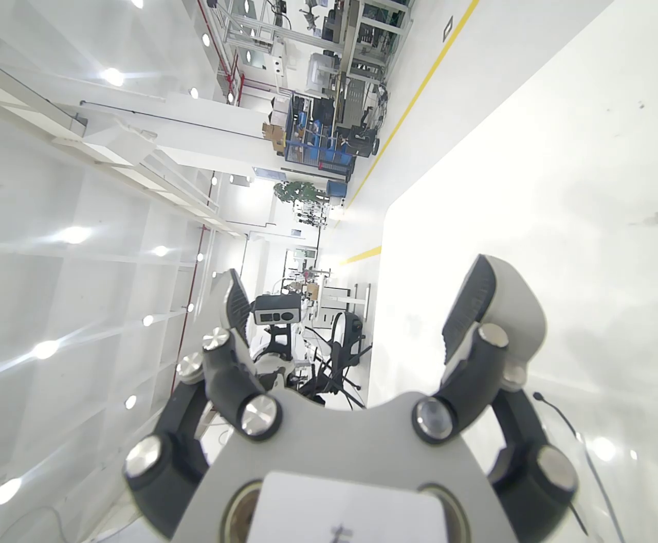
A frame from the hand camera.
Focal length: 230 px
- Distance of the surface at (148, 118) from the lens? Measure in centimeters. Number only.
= 477
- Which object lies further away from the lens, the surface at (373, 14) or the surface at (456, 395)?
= surface at (373, 14)
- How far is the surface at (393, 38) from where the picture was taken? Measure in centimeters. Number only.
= 325
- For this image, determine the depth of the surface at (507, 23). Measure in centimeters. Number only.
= 124
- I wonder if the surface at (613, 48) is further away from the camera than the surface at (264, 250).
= No
